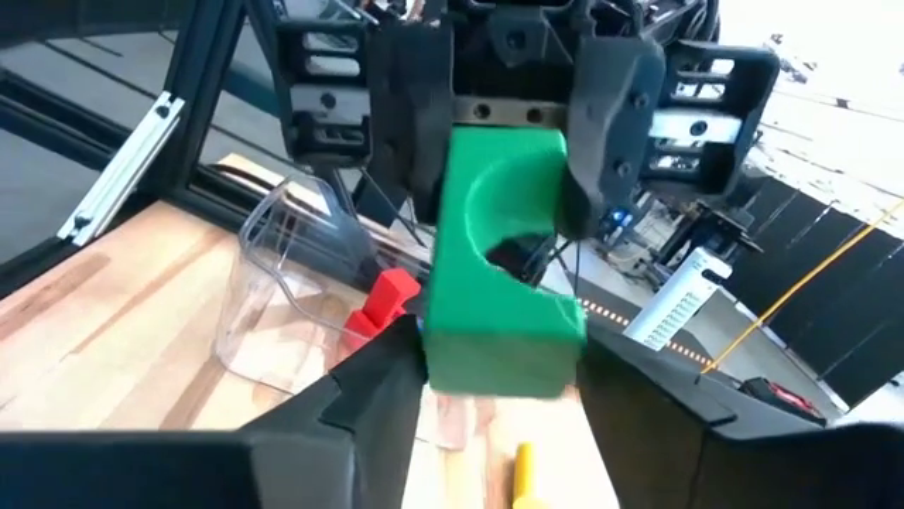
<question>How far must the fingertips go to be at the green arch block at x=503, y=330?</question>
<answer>1.9 centimetres</answer>
